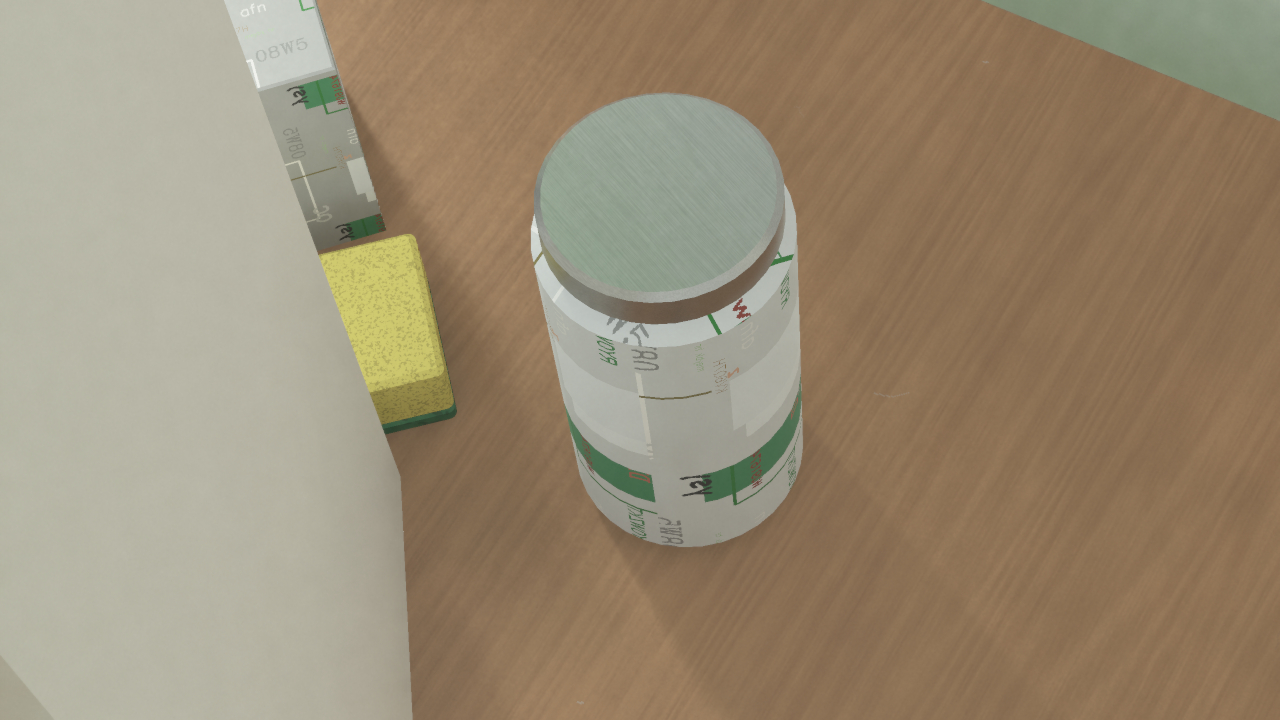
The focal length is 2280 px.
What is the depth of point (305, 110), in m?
0.717
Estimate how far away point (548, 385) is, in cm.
75.0
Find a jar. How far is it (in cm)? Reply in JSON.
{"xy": [673, 315], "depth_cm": 59.4}
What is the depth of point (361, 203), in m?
0.767
